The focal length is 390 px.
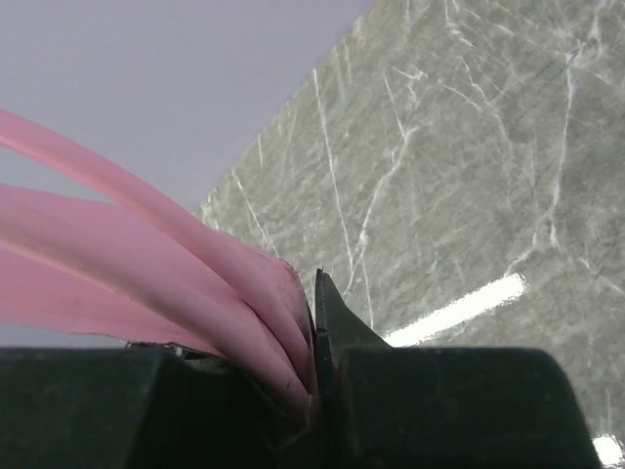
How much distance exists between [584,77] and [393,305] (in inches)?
11.65

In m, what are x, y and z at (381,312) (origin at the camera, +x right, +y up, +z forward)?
(0.075, -0.098, 0.471)

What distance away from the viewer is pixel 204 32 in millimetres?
474

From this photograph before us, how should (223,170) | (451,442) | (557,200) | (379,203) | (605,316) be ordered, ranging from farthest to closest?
(223,170) > (379,203) > (557,200) > (605,316) > (451,442)

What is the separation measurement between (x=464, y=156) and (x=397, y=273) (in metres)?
0.151

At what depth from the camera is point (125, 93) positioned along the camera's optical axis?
511 mm

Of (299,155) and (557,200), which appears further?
(299,155)

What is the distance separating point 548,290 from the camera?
348 millimetres

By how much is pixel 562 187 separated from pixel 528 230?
48 mm

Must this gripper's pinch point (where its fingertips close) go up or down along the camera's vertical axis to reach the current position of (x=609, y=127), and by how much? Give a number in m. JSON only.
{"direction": "up", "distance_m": 0.108}

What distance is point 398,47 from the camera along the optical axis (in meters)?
0.476

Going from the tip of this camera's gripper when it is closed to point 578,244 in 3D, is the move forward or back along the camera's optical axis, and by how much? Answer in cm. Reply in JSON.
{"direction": "forward", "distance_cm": 18.5}

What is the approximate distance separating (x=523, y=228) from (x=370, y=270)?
18.6cm

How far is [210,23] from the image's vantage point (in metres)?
0.468

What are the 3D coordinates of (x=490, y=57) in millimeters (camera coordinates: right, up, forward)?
(178, 182, 396)

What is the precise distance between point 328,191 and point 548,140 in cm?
27.7

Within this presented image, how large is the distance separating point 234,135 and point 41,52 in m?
0.282

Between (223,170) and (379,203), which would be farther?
(223,170)

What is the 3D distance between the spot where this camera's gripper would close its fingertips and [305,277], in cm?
41.9

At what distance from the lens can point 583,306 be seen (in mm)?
329

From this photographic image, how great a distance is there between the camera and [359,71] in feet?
1.695

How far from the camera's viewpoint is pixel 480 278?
0.391 m

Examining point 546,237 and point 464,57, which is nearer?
point 546,237

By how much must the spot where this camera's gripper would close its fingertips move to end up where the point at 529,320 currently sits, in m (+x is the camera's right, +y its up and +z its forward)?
(0.202, -0.064, 0.208)

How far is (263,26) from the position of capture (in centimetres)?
49.5

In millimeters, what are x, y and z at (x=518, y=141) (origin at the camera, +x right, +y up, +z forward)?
(194, 89, 374)

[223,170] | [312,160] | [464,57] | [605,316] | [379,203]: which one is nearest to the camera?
[605,316]
